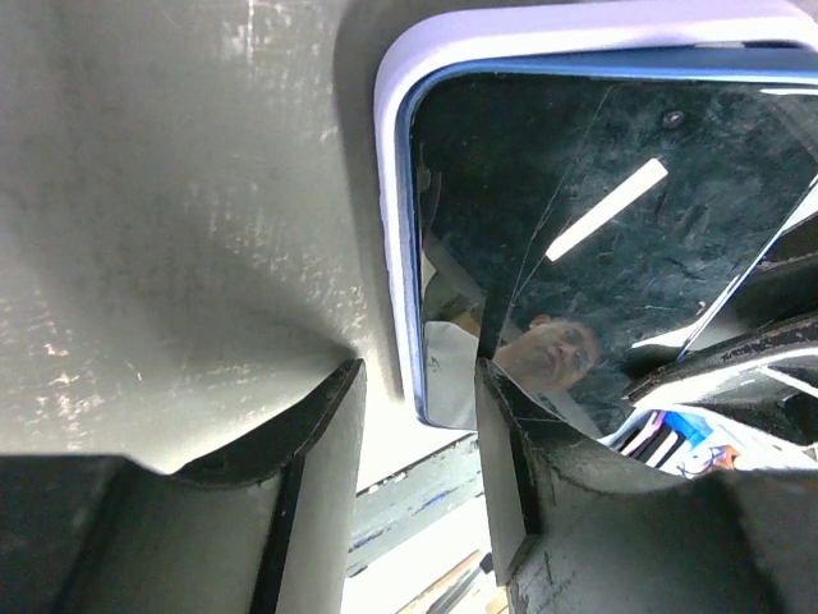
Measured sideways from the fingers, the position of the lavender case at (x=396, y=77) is 0.4 cm to the left.
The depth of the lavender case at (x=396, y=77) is 8.0 cm.
